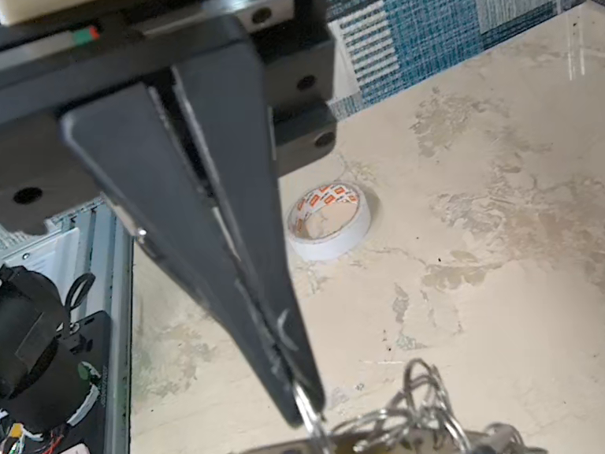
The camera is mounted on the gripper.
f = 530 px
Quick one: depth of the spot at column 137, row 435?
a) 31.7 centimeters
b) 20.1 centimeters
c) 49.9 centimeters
c)
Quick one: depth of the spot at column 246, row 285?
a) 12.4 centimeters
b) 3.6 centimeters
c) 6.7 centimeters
a)
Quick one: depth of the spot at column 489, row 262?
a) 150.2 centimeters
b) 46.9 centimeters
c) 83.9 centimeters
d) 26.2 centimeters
b)
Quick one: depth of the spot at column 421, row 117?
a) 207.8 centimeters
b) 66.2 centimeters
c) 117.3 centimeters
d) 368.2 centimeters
b)
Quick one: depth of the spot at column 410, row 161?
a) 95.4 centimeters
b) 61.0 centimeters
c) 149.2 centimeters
b)
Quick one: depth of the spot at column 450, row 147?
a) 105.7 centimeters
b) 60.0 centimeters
b)
